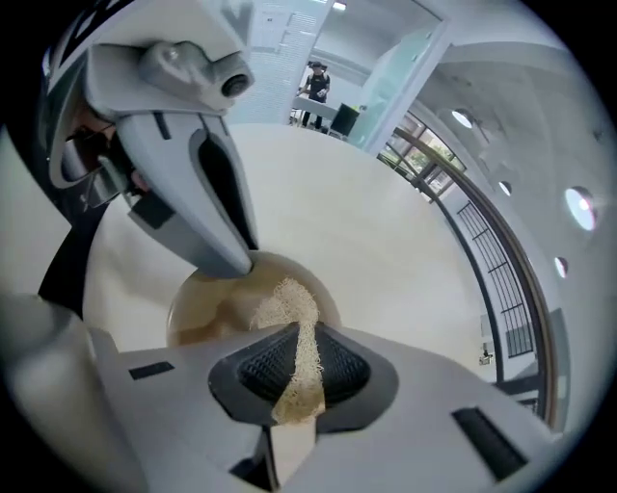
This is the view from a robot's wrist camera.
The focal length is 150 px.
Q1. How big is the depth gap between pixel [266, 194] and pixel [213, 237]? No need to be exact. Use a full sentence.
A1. From the camera, pixel [266, 194] is more distant than pixel [213, 237] by 14 cm.

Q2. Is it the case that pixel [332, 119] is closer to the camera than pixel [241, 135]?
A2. nope

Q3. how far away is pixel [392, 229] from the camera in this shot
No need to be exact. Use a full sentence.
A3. Measured from the camera, pixel [392, 229] is 28 cm away.

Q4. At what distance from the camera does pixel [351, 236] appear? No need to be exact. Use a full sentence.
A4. Along the camera's viewing axis, pixel [351, 236] is 22 cm out.

